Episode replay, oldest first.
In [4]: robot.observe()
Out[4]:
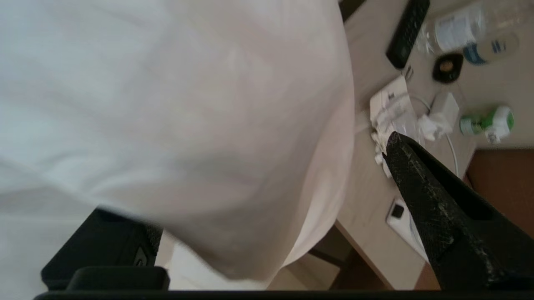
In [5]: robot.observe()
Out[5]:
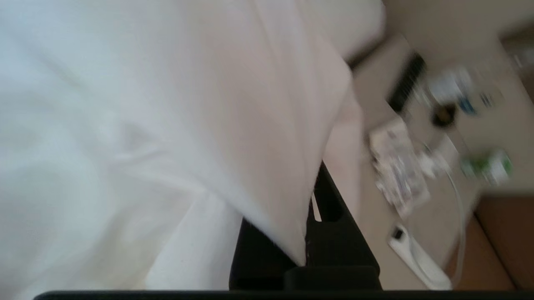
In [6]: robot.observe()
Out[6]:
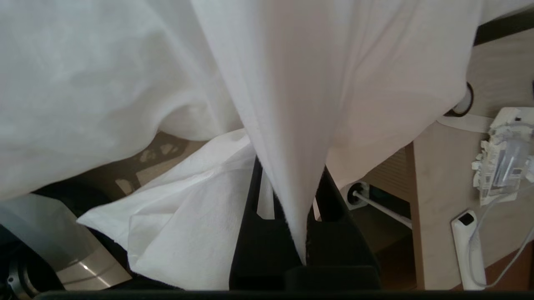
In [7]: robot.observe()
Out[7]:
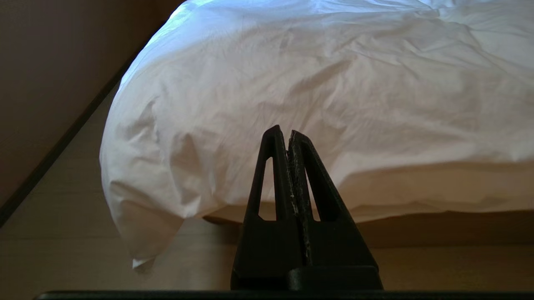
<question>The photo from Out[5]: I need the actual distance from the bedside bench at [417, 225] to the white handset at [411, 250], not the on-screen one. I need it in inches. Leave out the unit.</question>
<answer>3.0</answer>
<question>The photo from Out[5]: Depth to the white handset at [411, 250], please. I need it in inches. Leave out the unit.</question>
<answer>21.4</answer>
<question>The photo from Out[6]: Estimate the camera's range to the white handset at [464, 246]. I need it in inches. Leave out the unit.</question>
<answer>20.0</answer>
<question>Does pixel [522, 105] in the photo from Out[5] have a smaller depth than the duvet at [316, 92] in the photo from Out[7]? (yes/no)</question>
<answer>No</answer>
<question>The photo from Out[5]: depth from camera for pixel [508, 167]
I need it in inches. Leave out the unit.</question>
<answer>25.3</answer>
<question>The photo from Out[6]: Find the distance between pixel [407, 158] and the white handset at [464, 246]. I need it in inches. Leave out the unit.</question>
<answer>8.9</answer>
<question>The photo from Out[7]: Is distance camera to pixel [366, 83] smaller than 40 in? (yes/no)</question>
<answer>Yes</answer>
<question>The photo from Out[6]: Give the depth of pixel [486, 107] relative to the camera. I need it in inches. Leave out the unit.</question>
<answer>18.5</answer>
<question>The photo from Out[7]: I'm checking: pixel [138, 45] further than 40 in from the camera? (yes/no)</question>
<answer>Yes</answer>
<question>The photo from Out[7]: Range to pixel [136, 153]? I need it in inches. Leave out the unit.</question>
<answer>17.9</answer>
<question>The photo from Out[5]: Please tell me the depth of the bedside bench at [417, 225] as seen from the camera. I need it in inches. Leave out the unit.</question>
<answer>23.4</answer>
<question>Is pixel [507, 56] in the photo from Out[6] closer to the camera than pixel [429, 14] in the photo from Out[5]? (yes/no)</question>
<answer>Yes</answer>
